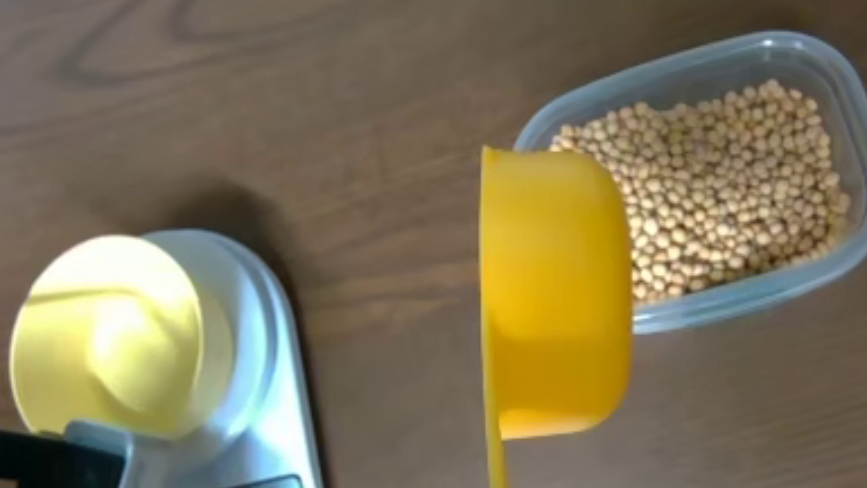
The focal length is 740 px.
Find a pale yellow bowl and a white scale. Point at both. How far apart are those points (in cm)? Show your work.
Pale yellow bowl: at (123, 344), depth ≈ 42.1 cm
White scale: at (233, 477), depth ≈ 41.7 cm
Gap in the image plane ≈ 10.0 cm
Depth gap = 42.1 - 41.7 = 0.4 cm
Total distance = sqrt(gap in the image plane^2 + depth gap^2) = sqrt(10.0^2 + 0.4^2) = 10.0 cm
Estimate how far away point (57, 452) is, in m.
0.308
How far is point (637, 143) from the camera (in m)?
0.349
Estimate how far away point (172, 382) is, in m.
0.415
